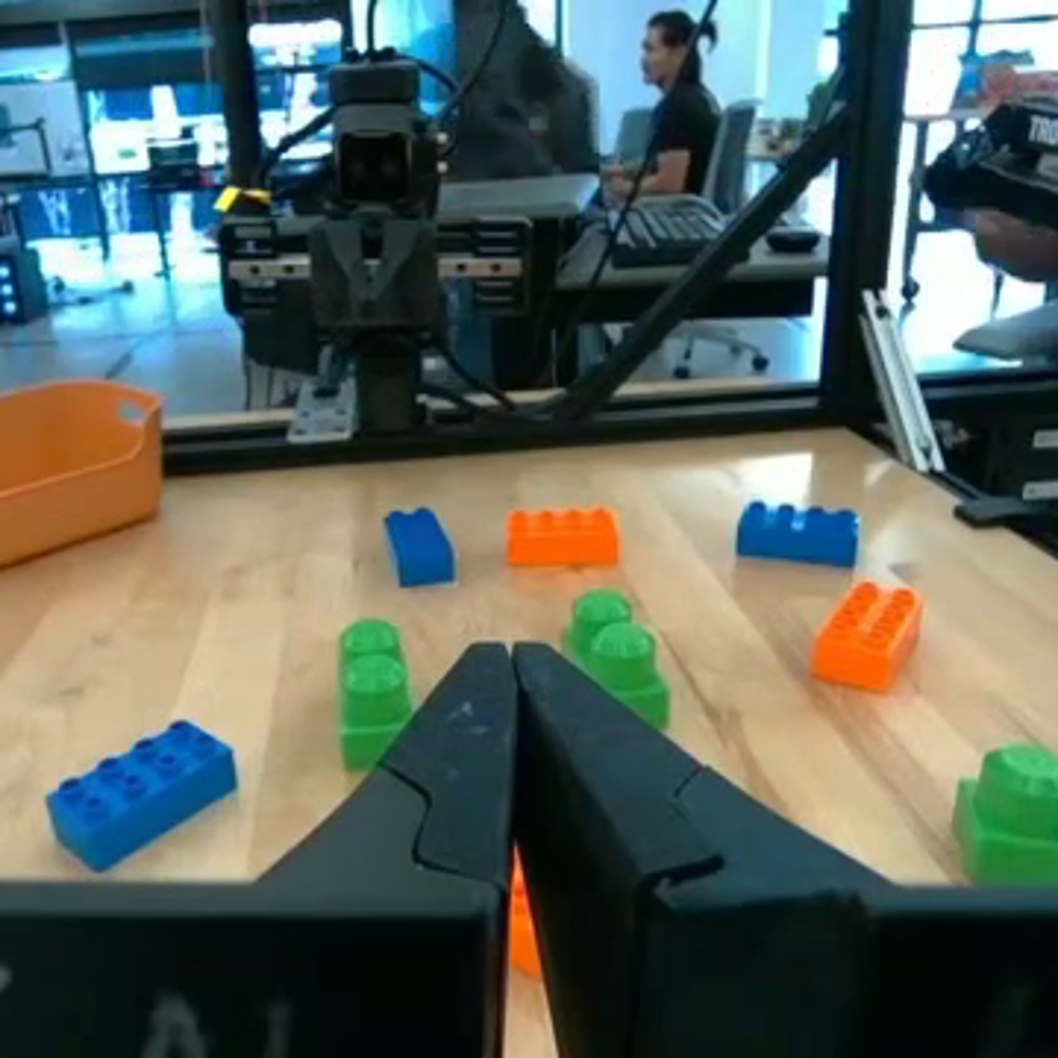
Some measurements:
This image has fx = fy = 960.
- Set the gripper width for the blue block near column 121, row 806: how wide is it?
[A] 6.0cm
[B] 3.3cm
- [B] 3.3cm
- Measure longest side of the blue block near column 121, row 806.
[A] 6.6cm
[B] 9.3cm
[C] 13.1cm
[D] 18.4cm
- [A] 6.6cm
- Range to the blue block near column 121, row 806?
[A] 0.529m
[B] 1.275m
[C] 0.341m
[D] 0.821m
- [C] 0.341m
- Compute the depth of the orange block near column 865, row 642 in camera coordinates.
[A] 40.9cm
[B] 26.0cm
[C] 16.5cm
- [A] 40.9cm
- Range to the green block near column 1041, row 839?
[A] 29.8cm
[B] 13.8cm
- [A] 29.8cm
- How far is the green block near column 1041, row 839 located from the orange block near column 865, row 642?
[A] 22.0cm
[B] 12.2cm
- [B] 12.2cm
